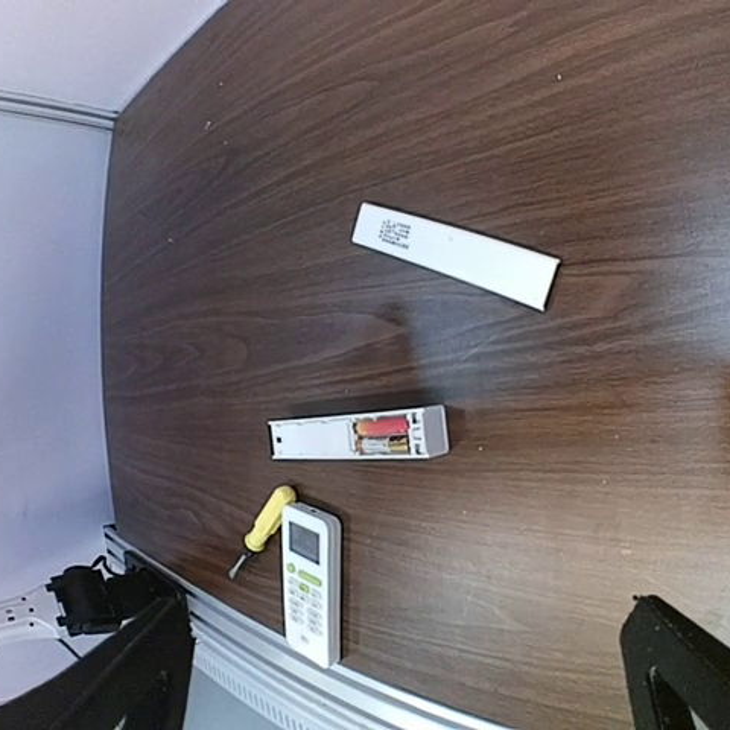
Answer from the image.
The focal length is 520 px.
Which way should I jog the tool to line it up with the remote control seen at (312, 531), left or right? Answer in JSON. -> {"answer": "left"}
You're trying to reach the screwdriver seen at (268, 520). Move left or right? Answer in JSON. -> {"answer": "left"}
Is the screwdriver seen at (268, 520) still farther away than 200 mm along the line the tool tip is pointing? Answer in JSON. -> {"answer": true}
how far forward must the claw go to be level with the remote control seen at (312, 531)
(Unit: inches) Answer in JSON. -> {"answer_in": 8.9}
